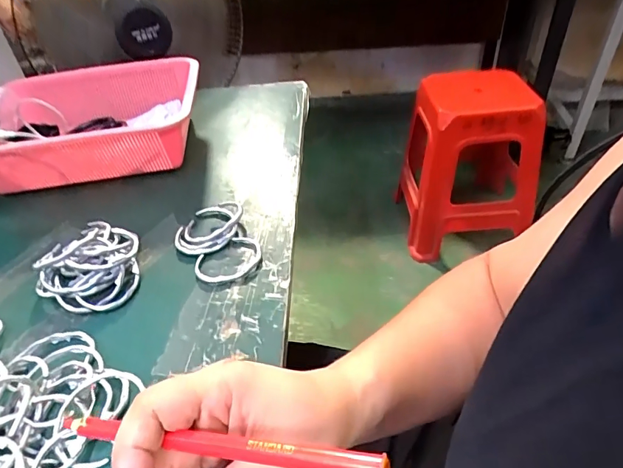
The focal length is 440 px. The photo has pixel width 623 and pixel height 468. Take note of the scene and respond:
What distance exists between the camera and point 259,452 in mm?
174

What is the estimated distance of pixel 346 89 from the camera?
2376 millimetres

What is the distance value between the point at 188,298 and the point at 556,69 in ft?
6.607

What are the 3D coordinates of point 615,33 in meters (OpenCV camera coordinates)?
(1.151, -0.756, 1.670)

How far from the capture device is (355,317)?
133.1 cm

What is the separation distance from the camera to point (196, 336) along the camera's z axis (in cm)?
38.0

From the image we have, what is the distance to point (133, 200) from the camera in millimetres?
531

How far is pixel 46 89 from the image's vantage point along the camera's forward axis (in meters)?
0.656

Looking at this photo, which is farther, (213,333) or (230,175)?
(230,175)

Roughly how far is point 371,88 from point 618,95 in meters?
1.163

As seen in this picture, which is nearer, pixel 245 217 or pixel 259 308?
pixel 259 308

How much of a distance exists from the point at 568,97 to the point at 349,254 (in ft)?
4.456

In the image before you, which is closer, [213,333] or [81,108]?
[213,333]

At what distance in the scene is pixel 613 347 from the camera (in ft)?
0.551

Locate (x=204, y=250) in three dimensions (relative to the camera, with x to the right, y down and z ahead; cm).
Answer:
(-10.9, 1.7, 45.3)

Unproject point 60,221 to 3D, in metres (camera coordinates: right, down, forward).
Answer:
(-0.291, -0.014, 0.514)

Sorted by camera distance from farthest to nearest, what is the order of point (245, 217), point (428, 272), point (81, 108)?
point (428, 272) > point (81, 108) > point (245, 217)

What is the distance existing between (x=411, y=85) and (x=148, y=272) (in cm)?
235.6

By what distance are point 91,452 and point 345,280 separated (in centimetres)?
105.3

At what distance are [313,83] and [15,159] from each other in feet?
6.141

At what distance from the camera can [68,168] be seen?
1.768 feet

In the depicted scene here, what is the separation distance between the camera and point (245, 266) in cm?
43.5

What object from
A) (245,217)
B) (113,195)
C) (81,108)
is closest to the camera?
(245,217)
